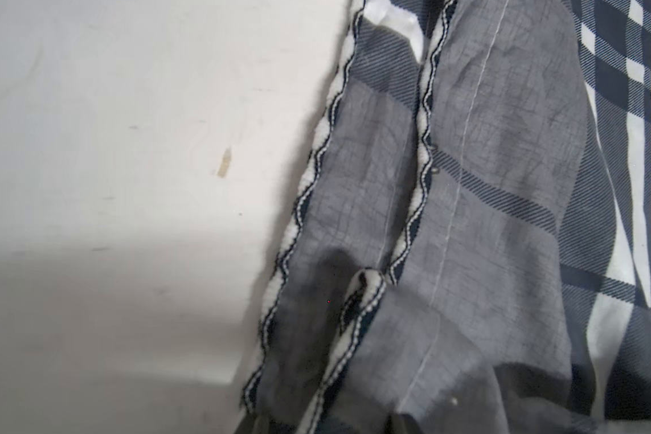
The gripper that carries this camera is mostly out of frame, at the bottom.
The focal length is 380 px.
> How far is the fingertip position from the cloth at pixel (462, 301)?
about 0.056 m
